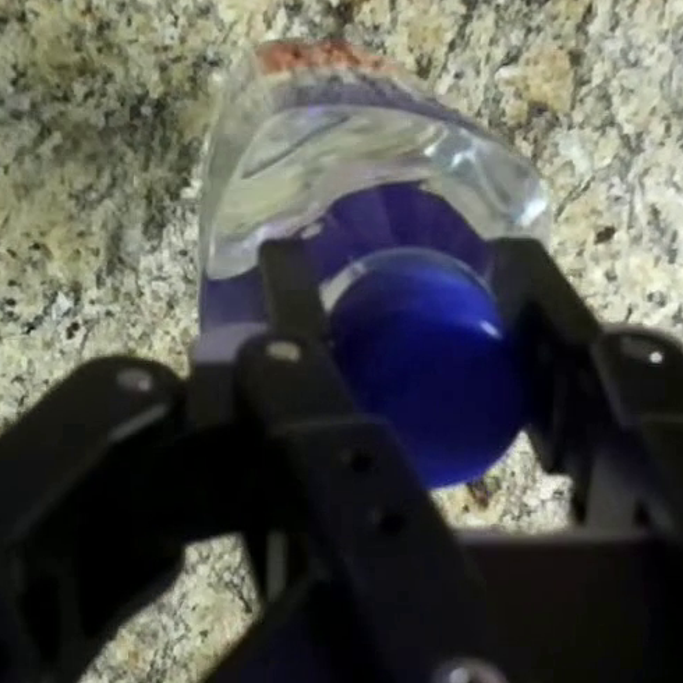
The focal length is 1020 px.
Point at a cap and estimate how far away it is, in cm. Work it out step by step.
Pixel: (428, 371)
Endpoints: (365, 273), (504, 449)
Size in the image = sqrt((504 - 365)**2 + (449 - 273)**2) = 224 px
Physical size ~ 3.3 cm
Distance = focal length * physical size / size in the image = 1020 * 3.3 / 224 = 15.0 cm
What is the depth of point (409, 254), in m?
0.16
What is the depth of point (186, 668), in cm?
40.9
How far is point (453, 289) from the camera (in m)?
0.15
